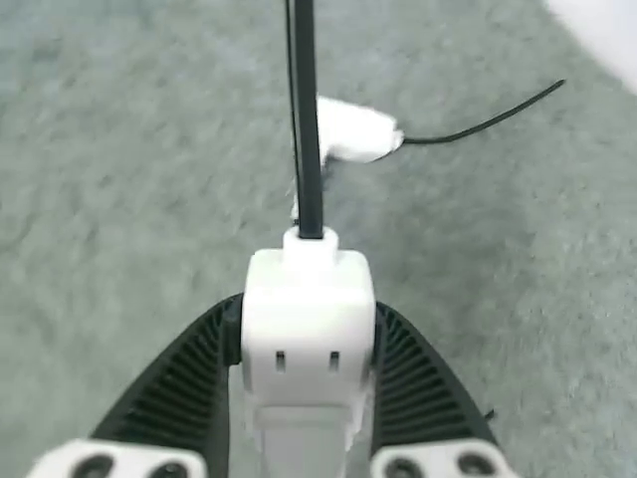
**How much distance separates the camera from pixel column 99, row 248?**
8.8 in.

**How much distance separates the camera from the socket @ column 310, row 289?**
4.4 in.

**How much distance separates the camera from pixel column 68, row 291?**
8.7 in.

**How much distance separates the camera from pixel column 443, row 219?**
10.9 in.

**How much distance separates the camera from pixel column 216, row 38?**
9.4 in.

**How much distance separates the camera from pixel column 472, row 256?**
11.1 in.

